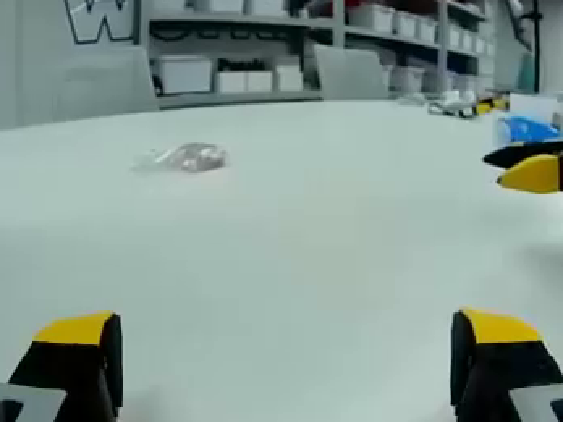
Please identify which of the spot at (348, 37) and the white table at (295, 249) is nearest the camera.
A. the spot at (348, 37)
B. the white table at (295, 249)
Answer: B.
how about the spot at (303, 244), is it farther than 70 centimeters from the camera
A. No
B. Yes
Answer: A.
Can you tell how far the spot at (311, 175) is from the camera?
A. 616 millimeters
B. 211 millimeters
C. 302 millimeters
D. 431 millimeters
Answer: D.
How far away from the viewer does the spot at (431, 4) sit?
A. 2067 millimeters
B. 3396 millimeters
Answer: B.
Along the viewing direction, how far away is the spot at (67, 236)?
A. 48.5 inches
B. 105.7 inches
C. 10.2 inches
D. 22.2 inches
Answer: C.
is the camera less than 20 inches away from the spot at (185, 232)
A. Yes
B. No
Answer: A.
